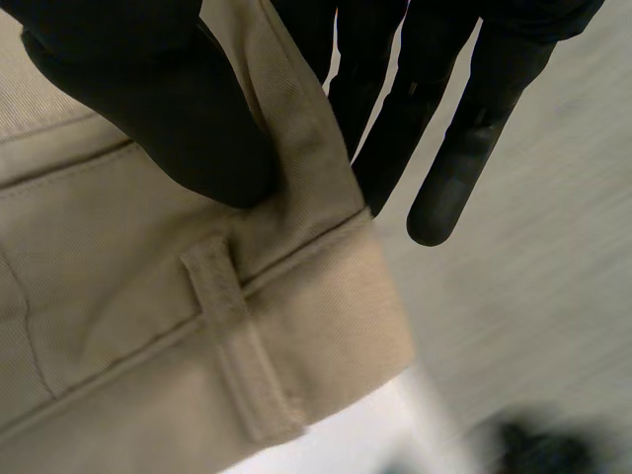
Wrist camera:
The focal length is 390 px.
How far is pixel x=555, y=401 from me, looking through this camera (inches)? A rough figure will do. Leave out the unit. 21
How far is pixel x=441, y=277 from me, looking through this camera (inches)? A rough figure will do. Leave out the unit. 23
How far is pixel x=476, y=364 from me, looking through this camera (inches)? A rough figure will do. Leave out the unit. 23
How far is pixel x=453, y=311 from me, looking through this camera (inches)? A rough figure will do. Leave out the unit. 23
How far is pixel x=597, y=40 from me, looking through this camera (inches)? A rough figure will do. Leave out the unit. 19
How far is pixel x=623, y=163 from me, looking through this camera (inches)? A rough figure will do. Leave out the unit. 19
